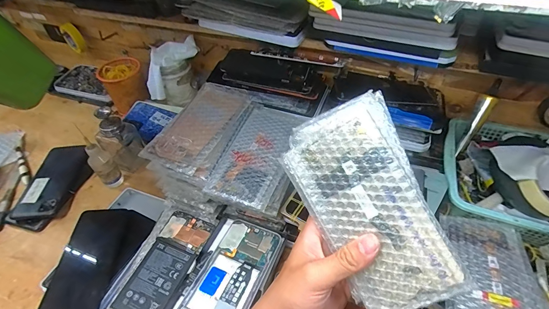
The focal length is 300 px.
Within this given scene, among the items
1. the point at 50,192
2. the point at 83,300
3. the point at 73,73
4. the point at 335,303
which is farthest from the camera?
the point at 73,73

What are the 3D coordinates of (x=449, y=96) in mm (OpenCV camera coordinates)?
(285, -94, 486)

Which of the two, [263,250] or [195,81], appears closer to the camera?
[263,250]

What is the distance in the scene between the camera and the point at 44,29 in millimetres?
669

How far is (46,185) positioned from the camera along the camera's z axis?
50.1cm

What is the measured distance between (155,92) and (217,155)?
10.50 inches

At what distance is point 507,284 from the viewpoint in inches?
13.45

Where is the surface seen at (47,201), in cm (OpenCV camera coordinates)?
(-36.6, 7.5, 48.1)

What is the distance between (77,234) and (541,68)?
2.301 ft

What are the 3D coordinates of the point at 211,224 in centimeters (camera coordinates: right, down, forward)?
(-9.1, 10.2, 43.6)

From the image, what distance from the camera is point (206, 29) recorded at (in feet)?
1.57

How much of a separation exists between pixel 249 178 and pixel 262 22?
0.715 feet

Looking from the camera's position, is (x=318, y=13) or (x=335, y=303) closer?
(x=335, y=303)

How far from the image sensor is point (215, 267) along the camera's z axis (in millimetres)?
380

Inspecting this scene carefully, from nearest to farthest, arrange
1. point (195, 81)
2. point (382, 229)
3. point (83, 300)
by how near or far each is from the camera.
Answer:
point (382, 229) < point (83, 300) < point (195, 81)

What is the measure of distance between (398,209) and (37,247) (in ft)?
1.66

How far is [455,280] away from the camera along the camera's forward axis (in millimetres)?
232

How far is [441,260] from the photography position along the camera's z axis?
0.23 meters

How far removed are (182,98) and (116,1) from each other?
0.21 m

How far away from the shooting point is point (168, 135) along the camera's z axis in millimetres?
419

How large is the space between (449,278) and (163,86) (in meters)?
0.55

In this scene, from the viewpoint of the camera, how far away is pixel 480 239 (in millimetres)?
386

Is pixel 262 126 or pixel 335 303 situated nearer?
pixel 335 303
